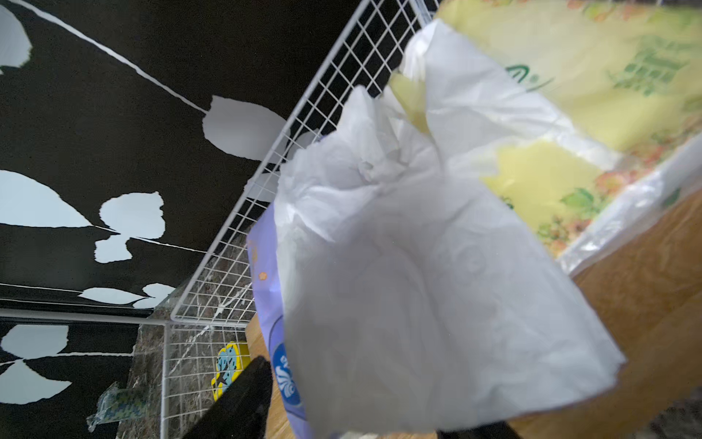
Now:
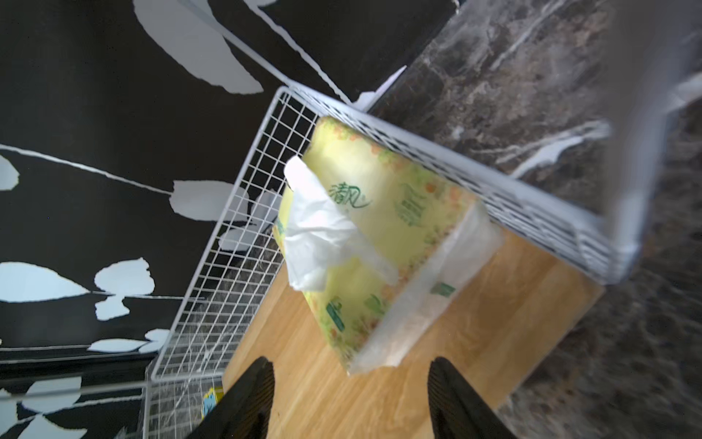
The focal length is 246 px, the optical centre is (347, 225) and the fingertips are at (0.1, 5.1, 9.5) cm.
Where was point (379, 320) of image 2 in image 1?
[591, 220]
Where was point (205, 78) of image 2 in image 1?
out of view
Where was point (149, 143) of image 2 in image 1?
[196, 35]
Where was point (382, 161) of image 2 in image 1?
[593, 13]
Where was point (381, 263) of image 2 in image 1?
[590, 147]
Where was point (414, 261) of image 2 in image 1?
[669, 135]
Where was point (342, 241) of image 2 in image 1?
[519, 120]
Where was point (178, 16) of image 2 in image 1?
out of view
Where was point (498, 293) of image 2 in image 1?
out of view
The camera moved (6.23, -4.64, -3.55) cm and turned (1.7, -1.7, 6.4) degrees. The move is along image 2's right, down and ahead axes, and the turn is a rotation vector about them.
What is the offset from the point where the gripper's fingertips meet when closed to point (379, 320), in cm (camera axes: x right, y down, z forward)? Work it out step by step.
Same point in image 1: (591, 220)
Lens distortion: small
Corrected for the turn = (591, 220) rotated by (-1.7, 1.7, -6.4) degrees = (604, 199)
Parallax in x = 604 − 379 = 225 px
Pixels from centre = 604 − 347 = 257 px
Depth = (focal length × move right − pixels from centre × move ahead) / parallax = (246 × 6.23 − 257 × (-3.55)) / 225 = (1532.58 − (-912.35)) / 225 = 2444.93 / 225 = 10.9 cm
Right of the camera ≈ 1.4 cm
Down from the camera ≈ 3.9 cm
Offset = (right, down, depth) − fingertips = (1.4, 3.9, 10.9) − (0.1, 5.1, 9.5) = (1.3, -1.2, 1.4) cm
Between the fingers? no
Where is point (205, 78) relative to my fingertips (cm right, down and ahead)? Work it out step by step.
Same point in image 1: out of view, so can't triangulate
Estimated depth ≈ 20.7 cm
Right of the camera ≈ -12.0 cm
Down from the camera ≈ -11.5 cm
Offset = (right, down, depth) − fingertips = (-12.0, -11.5, 20.7) − (0.1, 5.1, 9.5) = (-12.1, -16.6, 11.2) cm
Between the fingers? no
